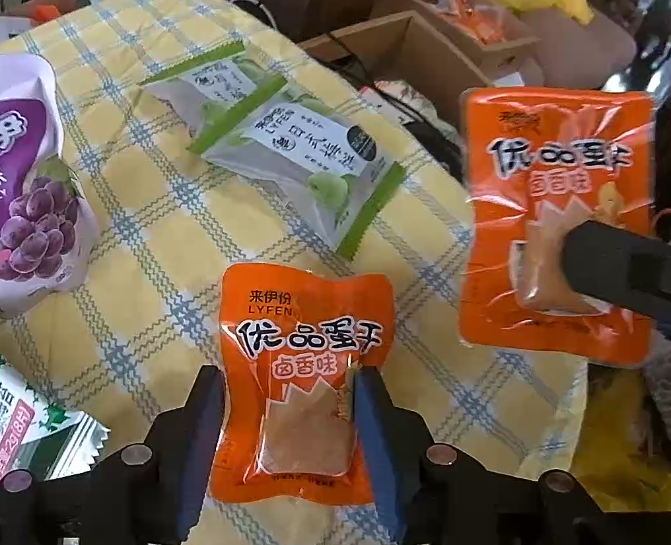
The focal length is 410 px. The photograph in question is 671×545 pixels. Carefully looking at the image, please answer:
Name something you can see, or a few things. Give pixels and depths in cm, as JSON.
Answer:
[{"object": "orange snack packet", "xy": [301, 384], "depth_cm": 11.7}, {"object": "yellow checked tablecloth", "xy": [172, 258], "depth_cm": 14.7}]

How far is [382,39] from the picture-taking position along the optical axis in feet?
1.39

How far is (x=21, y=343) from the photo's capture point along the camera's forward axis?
0.12 m

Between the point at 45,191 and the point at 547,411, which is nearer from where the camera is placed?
the point at 45,191

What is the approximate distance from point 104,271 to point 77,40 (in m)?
0.19

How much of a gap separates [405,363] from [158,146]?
14.4 cm

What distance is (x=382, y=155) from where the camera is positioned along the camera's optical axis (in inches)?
7.41

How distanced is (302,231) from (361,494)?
0.10 m

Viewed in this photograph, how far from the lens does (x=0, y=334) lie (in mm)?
115

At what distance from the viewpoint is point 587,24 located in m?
1.12

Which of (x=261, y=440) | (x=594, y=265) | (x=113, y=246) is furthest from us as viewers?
(x=113, y=246)

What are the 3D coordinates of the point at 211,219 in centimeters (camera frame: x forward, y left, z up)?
(15.9, 5.0, 2.2)

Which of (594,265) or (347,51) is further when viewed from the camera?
(347,51)

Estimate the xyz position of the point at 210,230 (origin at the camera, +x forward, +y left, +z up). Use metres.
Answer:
(0.157, 0.050, 0.017)

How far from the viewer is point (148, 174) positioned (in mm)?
163

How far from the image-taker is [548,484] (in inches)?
2.68

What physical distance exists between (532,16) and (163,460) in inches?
49.42

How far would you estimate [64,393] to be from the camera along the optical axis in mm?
113
